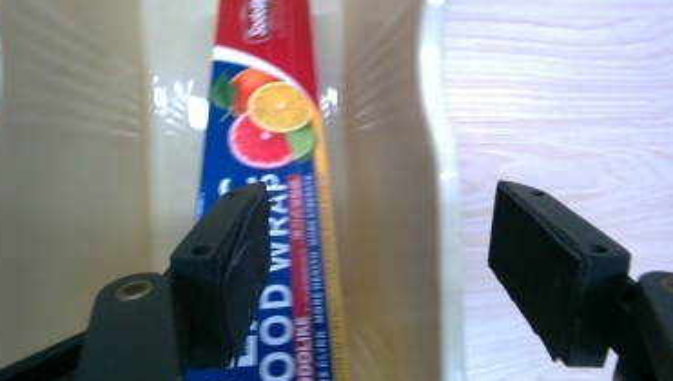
Input: Give a pixel on the food wrap box, and its distance along the optical axis in cm. Answer in JSON.
Output: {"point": [267, 158], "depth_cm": 18.1}
